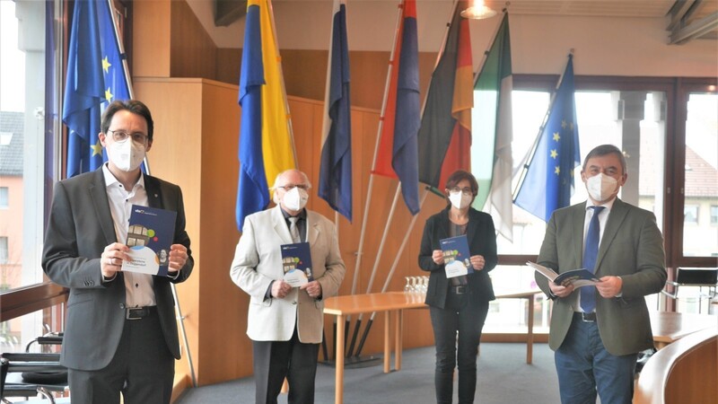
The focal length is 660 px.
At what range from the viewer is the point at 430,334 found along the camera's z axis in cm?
742

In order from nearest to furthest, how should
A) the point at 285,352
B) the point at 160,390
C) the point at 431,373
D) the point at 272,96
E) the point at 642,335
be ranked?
the point at 160,390
the point at 642,335
the point at 285,352
the point at 272,96
the point at 431,373

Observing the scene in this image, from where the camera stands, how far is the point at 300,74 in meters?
7.27

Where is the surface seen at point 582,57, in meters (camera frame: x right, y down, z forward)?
(2.59, -1.67, 7.70)

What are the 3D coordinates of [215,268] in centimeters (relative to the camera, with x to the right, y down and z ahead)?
(-118, 55, 548)

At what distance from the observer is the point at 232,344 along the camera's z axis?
5.63 metres

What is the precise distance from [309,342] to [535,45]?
5.45 m

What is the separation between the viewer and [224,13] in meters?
6.97

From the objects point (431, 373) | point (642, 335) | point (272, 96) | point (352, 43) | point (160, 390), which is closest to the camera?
point (160, 390)

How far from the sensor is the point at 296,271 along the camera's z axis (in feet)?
11.2

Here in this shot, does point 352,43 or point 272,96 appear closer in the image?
point 272,96

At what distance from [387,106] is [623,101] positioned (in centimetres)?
336

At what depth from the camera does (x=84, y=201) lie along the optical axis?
220 cm

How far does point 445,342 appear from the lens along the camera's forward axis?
403cm

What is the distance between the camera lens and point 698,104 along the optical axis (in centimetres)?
786

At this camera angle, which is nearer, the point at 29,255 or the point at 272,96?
the point at 29,255

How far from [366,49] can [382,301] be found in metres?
3.07

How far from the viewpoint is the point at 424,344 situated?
7.38 m

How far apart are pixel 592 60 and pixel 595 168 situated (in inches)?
208

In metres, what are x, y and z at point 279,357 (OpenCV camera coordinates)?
(-0.41, 0.80, 3.43)

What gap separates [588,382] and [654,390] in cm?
77

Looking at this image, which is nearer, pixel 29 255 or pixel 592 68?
pixel 29 255

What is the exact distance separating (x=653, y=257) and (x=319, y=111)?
4253 millimetres
